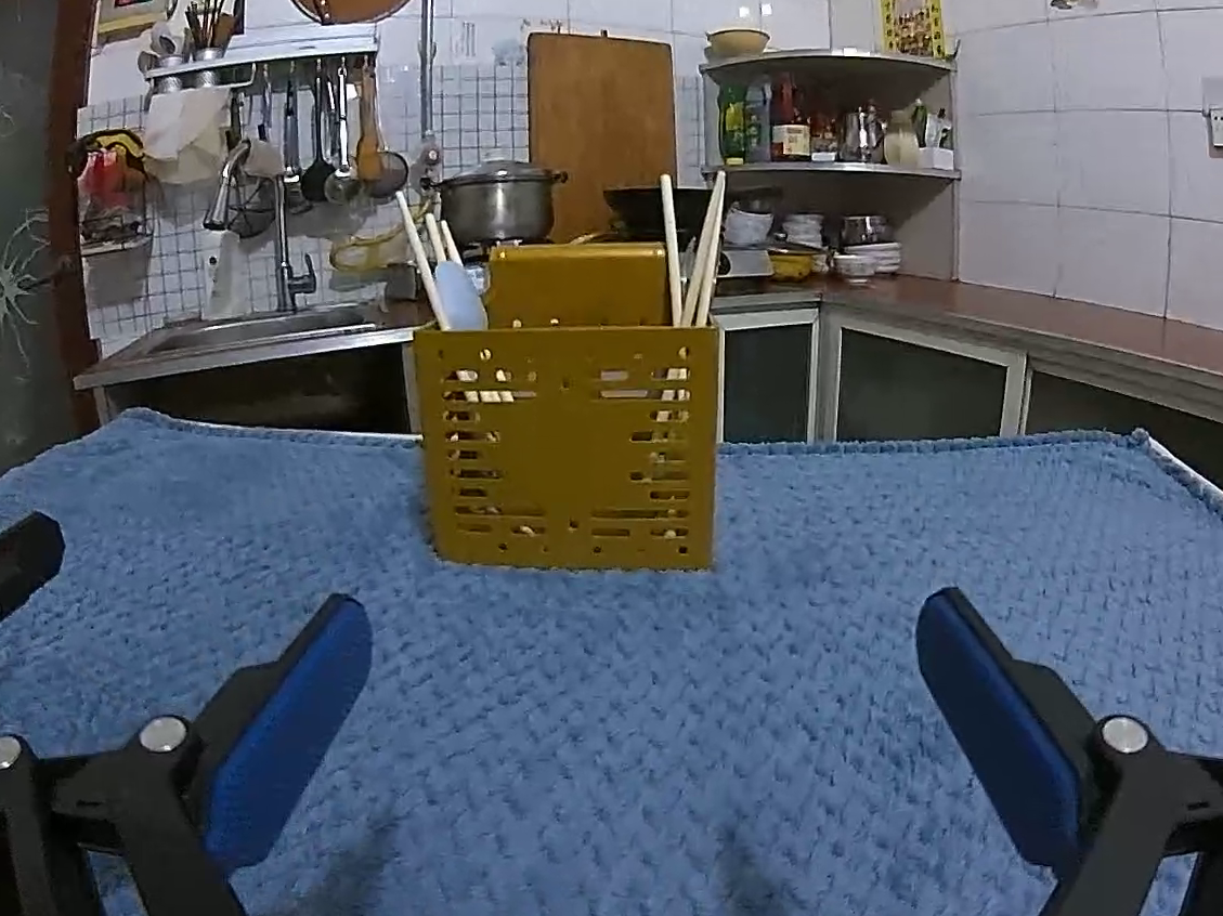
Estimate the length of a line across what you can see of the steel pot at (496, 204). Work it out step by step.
Actual size ≈ 22.7 cm
Edges: (442, 209), (551, 196)
Size in the image = √((551 − 442)² + (209 − 196)²) = 110 px
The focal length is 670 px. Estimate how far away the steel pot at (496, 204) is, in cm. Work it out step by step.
Depth = focal length × actual size / size in the image = 670 × 22.7 / 110 = 138.3 cm
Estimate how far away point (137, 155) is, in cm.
108.4
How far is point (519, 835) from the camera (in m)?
0.177
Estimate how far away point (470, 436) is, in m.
0.330
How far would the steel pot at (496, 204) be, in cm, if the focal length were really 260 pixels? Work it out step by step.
Depth = focal length × actual size / size in the image = 260 × 22.7 / 110 = 53.7 cm
